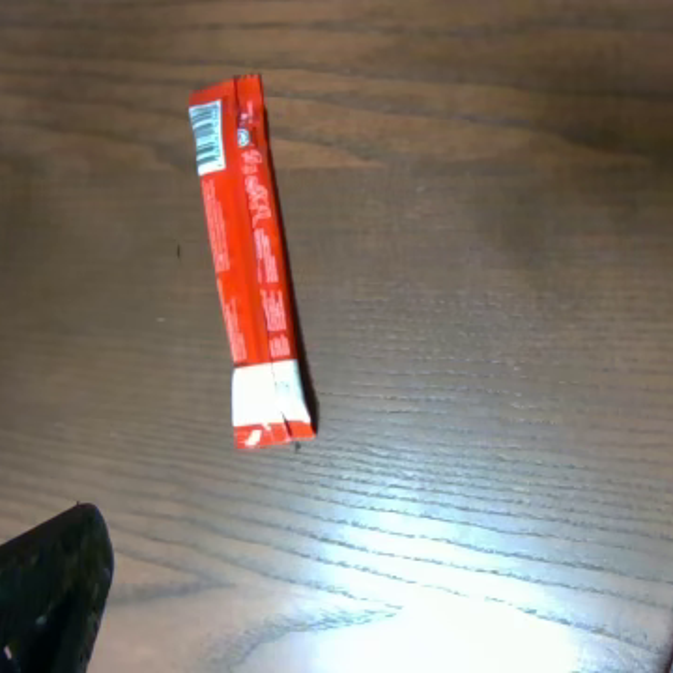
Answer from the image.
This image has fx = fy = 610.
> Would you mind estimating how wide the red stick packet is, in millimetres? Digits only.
33
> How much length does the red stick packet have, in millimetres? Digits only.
157
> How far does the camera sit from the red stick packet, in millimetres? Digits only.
253
